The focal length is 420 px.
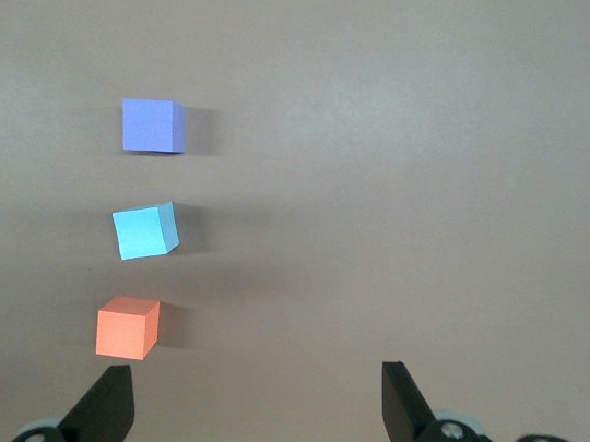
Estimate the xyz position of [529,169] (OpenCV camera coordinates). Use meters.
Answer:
(0.311, -0.068, 0.564)

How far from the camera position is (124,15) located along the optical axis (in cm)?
52.7

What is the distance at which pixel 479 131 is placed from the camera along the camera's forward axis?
0.556 metres

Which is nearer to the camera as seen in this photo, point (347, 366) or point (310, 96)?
point (310, 96)

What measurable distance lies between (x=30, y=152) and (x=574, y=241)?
2.443 feet

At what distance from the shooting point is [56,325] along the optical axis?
0.589 m

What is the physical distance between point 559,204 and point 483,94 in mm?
183

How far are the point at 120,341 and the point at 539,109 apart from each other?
61.8 centimetres

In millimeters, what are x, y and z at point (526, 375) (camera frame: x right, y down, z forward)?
(331, 223, 610)

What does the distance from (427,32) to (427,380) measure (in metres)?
0.475

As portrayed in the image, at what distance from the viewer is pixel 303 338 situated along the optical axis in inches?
23.52

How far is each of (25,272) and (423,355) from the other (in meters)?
0.570

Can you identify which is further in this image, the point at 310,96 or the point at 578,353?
the point at 578,353

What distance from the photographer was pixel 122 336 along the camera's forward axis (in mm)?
533

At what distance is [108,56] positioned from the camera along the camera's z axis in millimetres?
534

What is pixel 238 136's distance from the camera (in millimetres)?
553

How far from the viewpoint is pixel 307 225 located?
57.2cm

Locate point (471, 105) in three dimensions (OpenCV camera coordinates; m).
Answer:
(0.229, -0.150, 0.550)

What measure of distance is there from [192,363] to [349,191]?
329 millimetres

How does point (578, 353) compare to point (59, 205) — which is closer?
point (59, 205)

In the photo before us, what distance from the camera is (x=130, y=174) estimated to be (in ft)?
1.831
